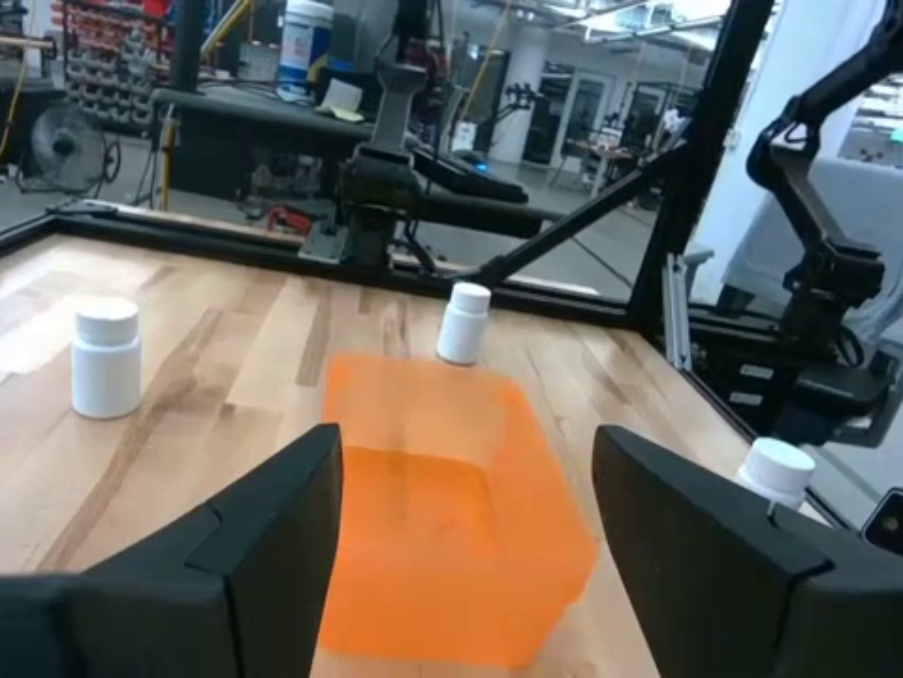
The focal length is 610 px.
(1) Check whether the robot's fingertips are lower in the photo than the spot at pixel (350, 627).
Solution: no
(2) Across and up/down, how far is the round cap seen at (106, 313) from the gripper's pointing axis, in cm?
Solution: 20.1 cm left; 5.4 cm down
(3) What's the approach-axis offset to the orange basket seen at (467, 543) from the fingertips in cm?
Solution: approx. 20.1 cm
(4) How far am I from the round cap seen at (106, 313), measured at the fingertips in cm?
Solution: approx. 33.2 cm
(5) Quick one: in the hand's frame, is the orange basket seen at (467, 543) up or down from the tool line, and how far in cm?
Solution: 17.7 cm down
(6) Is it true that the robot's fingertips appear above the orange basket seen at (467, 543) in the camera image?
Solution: yes
